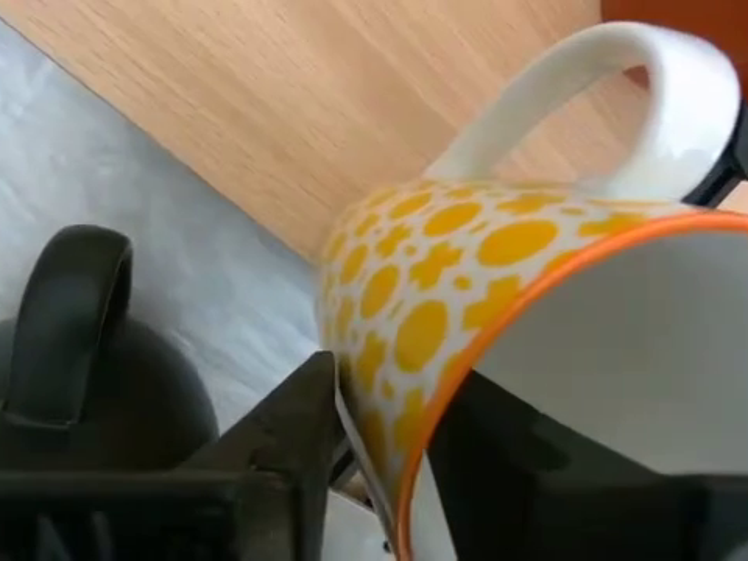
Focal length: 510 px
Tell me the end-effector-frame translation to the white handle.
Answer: 2.1 inches to the right / 2.2 inches up / 0.1 inches back
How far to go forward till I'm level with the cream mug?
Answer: around 0.5 inches
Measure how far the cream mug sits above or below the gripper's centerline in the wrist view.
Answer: 0.4 inches up
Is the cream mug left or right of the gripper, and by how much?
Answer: 2.4 inches to the right
